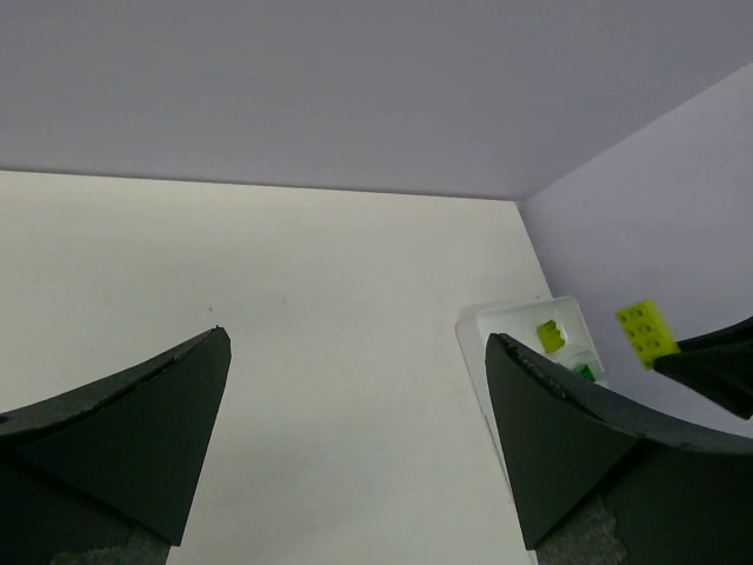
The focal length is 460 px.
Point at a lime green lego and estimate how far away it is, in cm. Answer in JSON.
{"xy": [641, 320], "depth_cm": 44.0}
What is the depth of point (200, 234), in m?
0.482
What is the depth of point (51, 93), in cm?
34.1
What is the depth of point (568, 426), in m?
0.090
